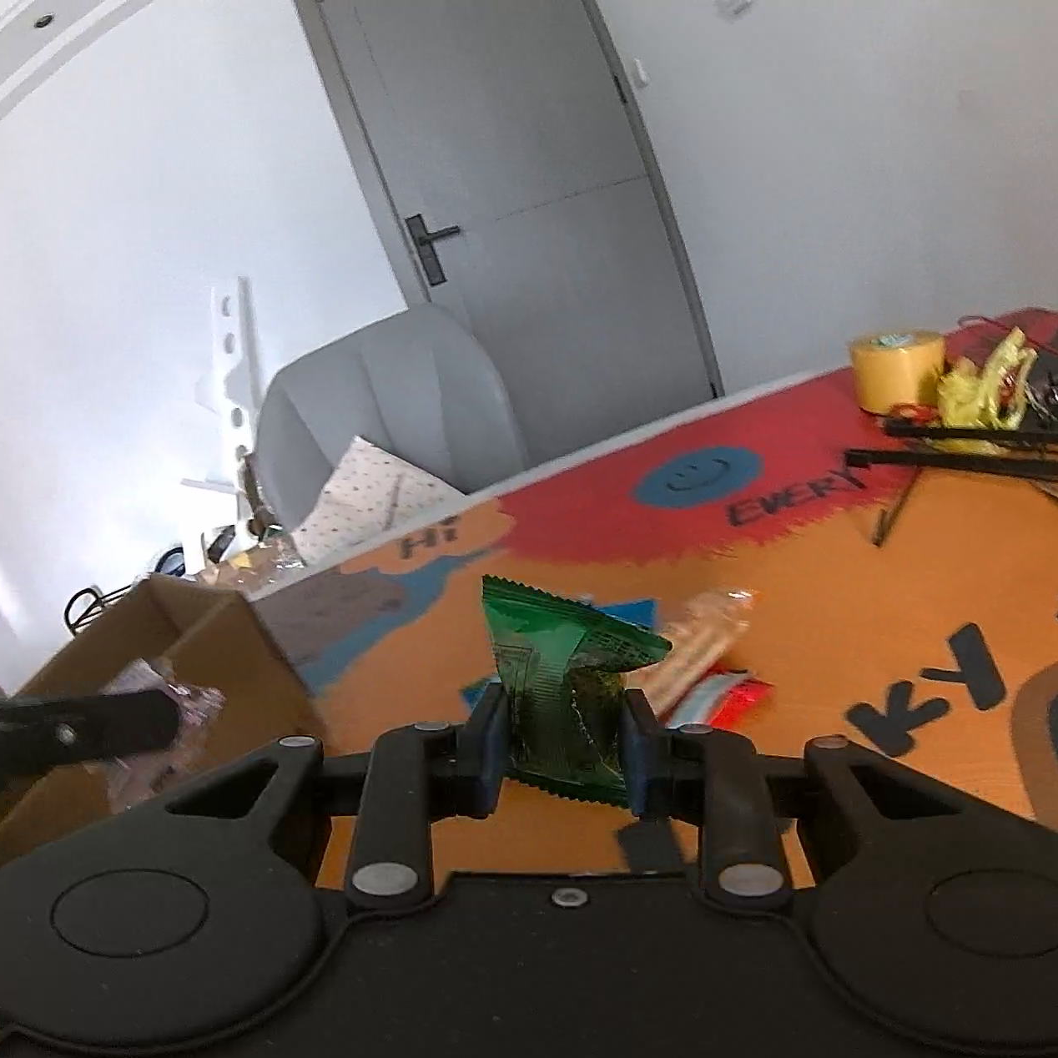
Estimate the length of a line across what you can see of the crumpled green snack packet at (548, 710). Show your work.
Actual span ≈ 4.2 cm
Opposite edges: (528, 782), (579, 602)
Span in pixels = √((579 - 528)² + (782 - 602)²) = 187 px
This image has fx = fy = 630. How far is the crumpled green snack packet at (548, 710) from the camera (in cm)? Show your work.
Distance from the camera = focal length × actual span / span in pixels = 630 × 4.2 / 187 = 14.1 cm
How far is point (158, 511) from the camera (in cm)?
185.1
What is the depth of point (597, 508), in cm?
45.7
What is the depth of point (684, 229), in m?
1.758
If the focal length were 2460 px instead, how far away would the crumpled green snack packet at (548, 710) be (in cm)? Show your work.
Distance from the camera = focal length × actual span / span in pixels = 2460 × 4.2 / 187 = 55.3 cm
